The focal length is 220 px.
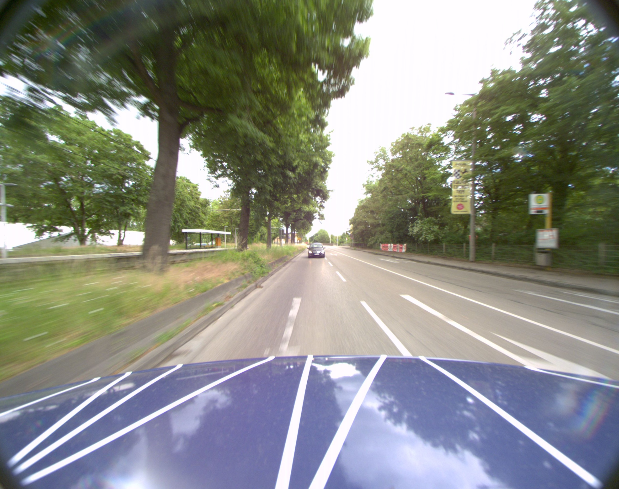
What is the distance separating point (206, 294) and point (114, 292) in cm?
176

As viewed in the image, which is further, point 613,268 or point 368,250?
point 368,250

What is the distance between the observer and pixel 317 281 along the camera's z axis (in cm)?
931

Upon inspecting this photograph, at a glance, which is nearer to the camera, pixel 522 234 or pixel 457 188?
pixel 522 234

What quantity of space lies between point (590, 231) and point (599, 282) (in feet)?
8.46

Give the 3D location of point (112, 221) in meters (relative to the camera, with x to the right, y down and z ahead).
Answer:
(-22.11, -2.83, 24.22)

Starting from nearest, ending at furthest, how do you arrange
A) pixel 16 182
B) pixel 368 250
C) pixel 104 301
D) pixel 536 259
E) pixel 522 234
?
pixel 104 301, pixel 536 259, pixel 522 234, pixel 16 182, pixel 368 250

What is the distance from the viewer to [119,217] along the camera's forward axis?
817 inches

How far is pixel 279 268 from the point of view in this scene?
534 inches

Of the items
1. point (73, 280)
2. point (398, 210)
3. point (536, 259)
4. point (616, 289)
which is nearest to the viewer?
point (73, 280)

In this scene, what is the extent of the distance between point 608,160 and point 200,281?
16.5m

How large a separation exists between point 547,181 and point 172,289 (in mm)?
17293

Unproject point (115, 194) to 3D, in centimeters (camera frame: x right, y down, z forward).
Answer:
(-1759, -472, 1962)

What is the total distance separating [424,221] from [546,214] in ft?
46.1

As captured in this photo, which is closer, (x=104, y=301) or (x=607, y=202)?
(x=104, y=301)

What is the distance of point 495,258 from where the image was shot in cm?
1347

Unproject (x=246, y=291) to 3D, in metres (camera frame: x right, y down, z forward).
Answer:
(-2.10, 1.44, 7.09)

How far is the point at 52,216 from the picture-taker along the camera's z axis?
19862 millimetres

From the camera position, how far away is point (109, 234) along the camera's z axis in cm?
2395

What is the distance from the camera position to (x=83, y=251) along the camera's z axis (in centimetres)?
1688

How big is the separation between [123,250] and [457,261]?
2872 cm

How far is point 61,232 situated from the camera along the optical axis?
2363 centimetres

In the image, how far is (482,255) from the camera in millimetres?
14675
